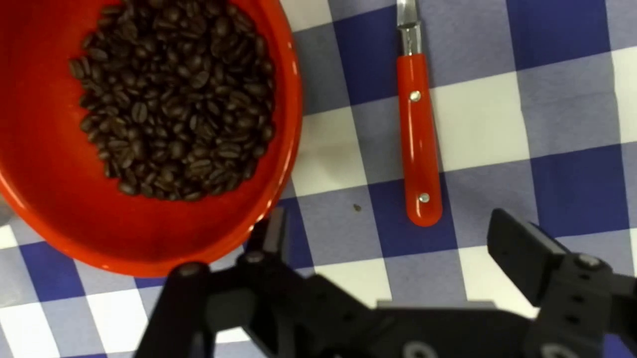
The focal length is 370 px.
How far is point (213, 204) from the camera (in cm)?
19.7
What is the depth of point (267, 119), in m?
0.182
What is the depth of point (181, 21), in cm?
18.1
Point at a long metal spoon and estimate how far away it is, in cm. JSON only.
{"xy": [417, 119], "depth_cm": 17.7}
